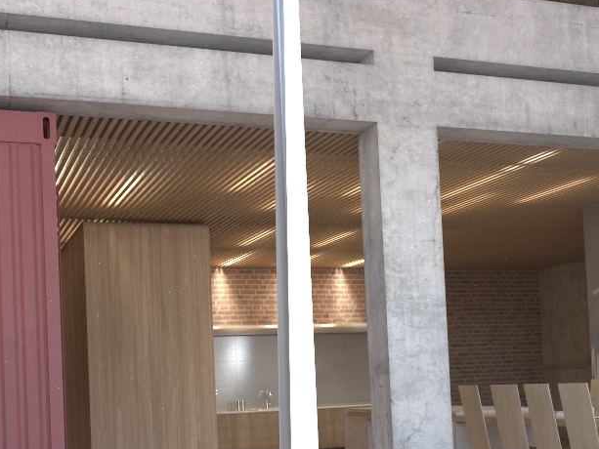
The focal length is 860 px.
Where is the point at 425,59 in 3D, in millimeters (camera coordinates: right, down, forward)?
(985, -1281, 7080)

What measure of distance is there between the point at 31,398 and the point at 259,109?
2.63m

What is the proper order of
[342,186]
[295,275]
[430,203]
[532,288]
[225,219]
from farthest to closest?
[532,288] > [225,219] > [342,186] > [430,203] > [295,275]

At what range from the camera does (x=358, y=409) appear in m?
10.6

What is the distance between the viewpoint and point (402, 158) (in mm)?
6835

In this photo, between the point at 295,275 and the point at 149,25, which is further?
the point at 149,25

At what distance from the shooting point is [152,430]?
9518 mm

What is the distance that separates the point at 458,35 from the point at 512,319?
33.5 feet

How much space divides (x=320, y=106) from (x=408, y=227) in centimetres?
114

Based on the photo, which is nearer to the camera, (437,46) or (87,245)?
(437,46)

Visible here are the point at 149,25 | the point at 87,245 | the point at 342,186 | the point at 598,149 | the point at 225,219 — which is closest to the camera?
the point at 149,25

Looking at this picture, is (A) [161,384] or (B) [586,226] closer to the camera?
(A) [161,384]

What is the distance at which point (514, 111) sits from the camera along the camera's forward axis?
7326 mm

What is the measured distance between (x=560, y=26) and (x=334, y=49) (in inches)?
83.2

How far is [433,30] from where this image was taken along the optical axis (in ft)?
23.5

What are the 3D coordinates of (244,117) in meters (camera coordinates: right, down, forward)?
(-0.41, -0.78, 6.51)

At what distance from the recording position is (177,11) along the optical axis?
20.8 feet

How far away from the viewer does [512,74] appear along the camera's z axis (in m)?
7.64

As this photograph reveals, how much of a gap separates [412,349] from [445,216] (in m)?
4.48

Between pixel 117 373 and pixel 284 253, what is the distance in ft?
25.4

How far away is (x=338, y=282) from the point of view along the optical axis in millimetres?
15207

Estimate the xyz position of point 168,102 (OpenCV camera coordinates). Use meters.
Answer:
(-0.92, -0.84, 6.18)

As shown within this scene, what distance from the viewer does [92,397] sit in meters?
9.33
